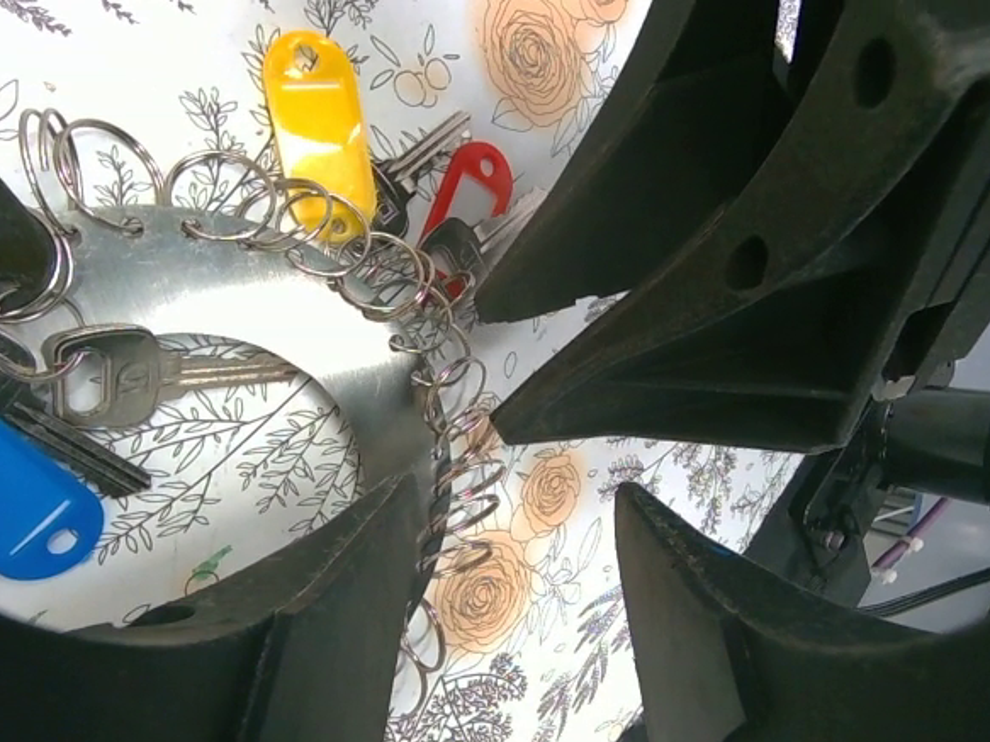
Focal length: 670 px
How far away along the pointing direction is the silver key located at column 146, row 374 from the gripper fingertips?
19 millimetres
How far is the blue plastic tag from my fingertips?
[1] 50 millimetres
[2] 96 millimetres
[2] 96 millimetres
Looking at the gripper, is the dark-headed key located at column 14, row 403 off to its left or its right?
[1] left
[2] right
[1] left
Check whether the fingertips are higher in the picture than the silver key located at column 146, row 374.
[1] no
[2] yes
[1] no
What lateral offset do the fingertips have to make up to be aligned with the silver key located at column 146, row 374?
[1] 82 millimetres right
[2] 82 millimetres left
[2] 82 millimetres left
